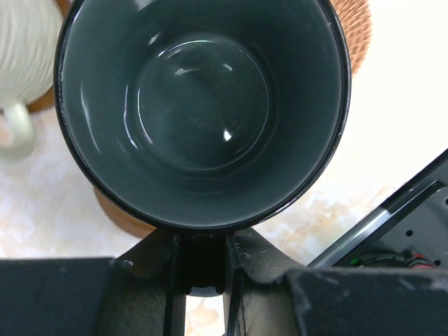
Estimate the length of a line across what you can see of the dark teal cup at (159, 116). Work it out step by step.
Physical span ≈ 8.9 cm
Edges: (58, 116), (346, 116)
Apparent span = 346 − 58 = 288 px
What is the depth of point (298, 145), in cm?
10.8
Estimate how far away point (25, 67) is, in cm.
17.9
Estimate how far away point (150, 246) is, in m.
0.088
